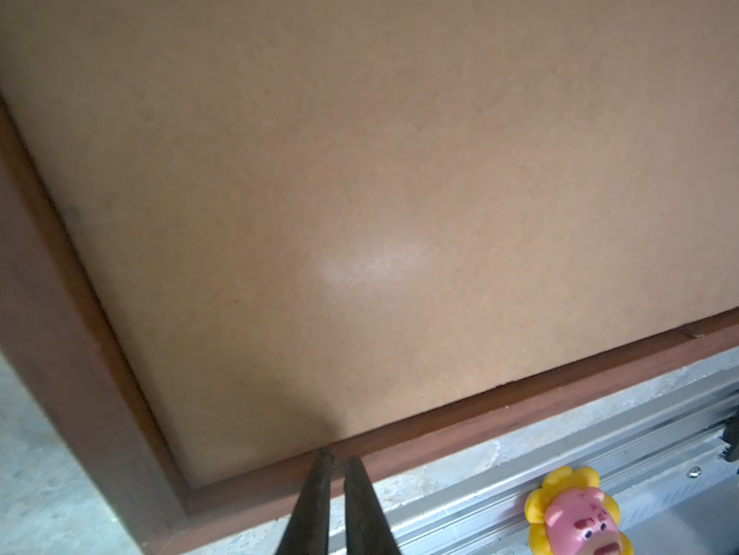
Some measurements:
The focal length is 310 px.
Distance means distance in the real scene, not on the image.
What's the as-the-crow-flies distance from pixel x=597, y=403 to pixel x=418, y=246? Round it.
15 cm.
Pixel x=597, y=403 and pixel x=68, y=536: which is further from the camera?
Pixel x=597, y=403.
If I drew a straight line from pixel x=254, y=508 to pixel x=58, y=519, how long would it be? Round it.
6 cm.
